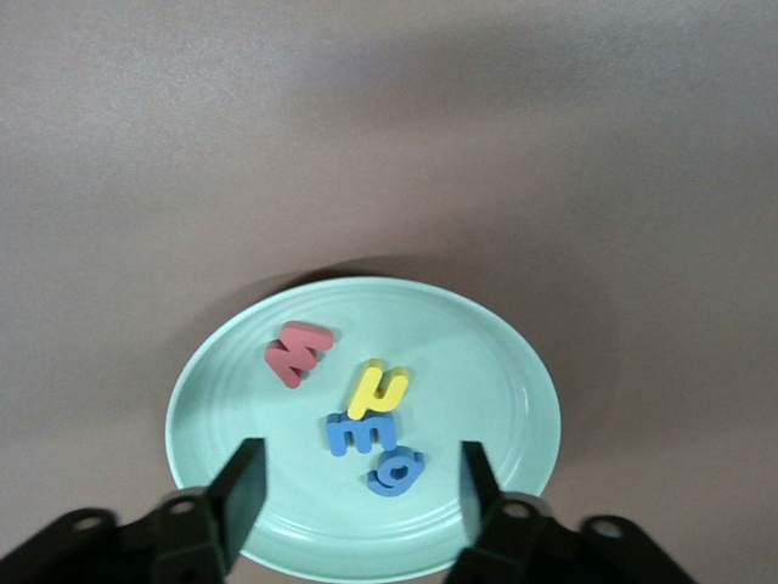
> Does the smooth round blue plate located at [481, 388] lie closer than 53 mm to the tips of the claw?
no
